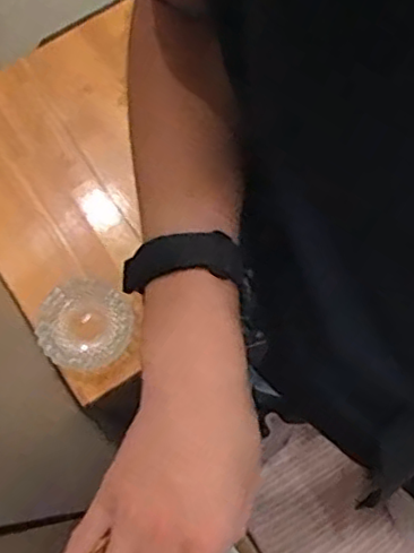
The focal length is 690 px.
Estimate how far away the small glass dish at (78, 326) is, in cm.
94.1
